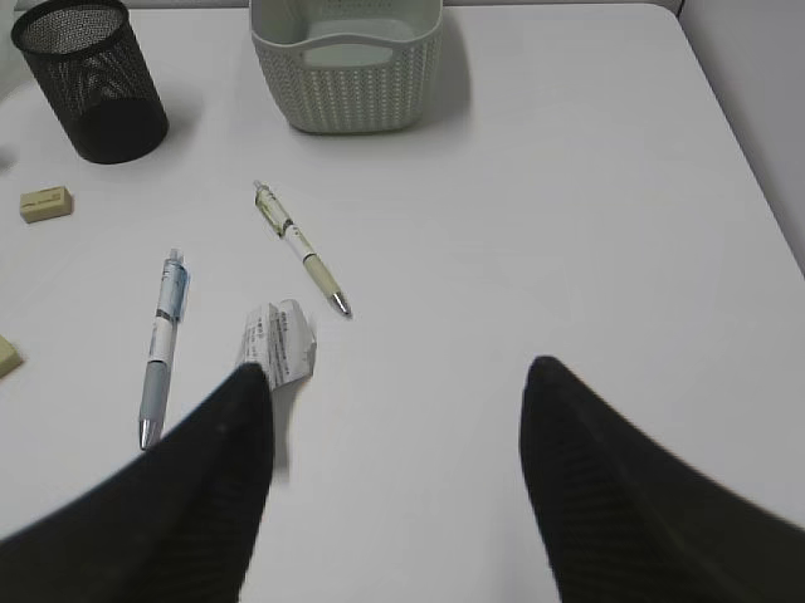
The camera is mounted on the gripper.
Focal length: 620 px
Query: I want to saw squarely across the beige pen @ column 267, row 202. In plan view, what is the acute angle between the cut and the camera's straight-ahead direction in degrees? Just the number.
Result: 57
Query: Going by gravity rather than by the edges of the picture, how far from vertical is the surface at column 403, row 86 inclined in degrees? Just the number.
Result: 9
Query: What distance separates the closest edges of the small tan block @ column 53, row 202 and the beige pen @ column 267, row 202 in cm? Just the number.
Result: 13.7
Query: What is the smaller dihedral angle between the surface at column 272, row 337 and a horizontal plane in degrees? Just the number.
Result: 71
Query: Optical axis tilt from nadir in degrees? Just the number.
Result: 35
